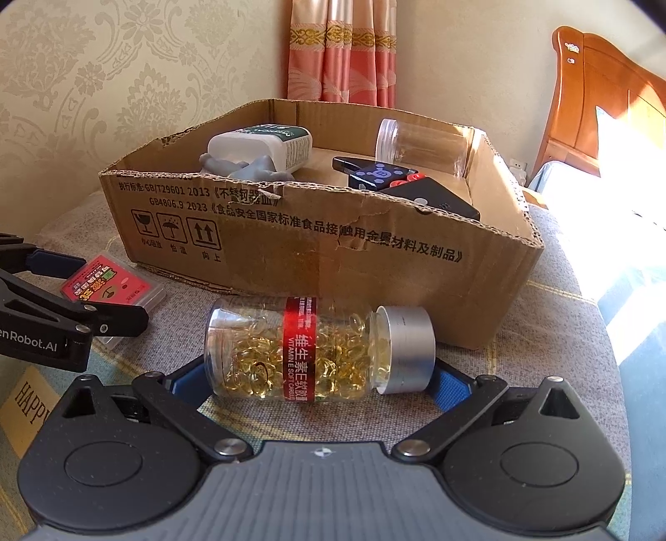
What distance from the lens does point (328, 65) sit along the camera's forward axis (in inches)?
25.88

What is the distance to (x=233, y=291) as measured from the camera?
18.2cm

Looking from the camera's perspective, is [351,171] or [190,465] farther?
[351,171]

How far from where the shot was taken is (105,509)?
31 millimetres

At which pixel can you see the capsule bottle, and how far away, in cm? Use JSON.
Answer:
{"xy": [316, 352], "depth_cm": 10.9}

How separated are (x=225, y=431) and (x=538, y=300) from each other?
8.92 inches

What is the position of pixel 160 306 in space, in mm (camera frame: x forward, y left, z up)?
(178, 103, -13)

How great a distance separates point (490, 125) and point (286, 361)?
140.2 cm

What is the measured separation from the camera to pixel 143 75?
0.315 m

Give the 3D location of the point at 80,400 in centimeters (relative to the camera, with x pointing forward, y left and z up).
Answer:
(6.5, 7.0, -3.3)

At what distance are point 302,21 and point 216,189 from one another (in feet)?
2.503

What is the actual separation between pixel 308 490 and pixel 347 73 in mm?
900

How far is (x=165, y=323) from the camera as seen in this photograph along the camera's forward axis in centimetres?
16.9

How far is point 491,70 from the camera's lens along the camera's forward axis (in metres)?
0.898

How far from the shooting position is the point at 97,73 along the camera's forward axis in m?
0.240

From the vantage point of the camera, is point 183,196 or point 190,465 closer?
point 190,465

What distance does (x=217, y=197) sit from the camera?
0.453ft

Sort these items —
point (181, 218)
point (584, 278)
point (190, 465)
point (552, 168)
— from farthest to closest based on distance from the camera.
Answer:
point (552, 168) → point (584, 278) → point (181, 218) → point (190, 465)
